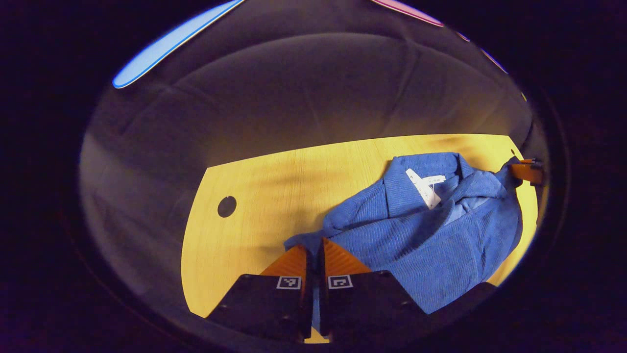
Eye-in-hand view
Question: Along the viewing direction, how far away is the blue sweater located at (431, 240)?
1: 75 mm
2: 220 mm
3: 128 mm
Answer: 3

Question: Work out how far the spot at (242, 281) is from the camera's viewpoint.
1: 65 mm
2: 554 mm
3: 272 mm
4: 133 mm
Answer: 1

Question: Give an estimate of the distance between the spot at (425, 205) and the blue sweater located at (431, 240).
1: 93 mm
2: 47 mm
3: 66 mm
Answer: 3

Question: How far from the camera would you say the spot at (292, 287) is?
1: 125 mm
2: 240 mm
3: 65 mm
Answer: 3

Question: depth check: the spot at (244, 285) vs the spot at (262, 65), which is farther
1: the spot at (262, 65)
2: the spot at (244, 285)
Answer: 1

